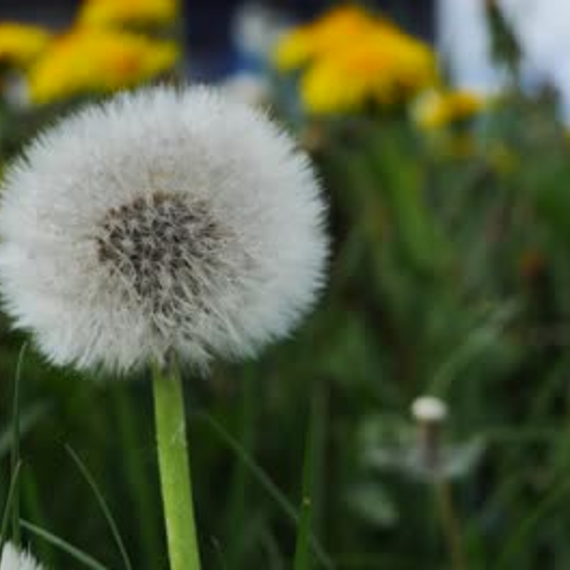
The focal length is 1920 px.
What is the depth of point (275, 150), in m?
0.265
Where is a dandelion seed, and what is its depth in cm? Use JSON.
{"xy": [160, 232], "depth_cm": 26.5}
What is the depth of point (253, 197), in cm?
26.4
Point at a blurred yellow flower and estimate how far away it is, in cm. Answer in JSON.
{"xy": [98, 63], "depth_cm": 56.4}
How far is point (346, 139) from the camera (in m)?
0.637
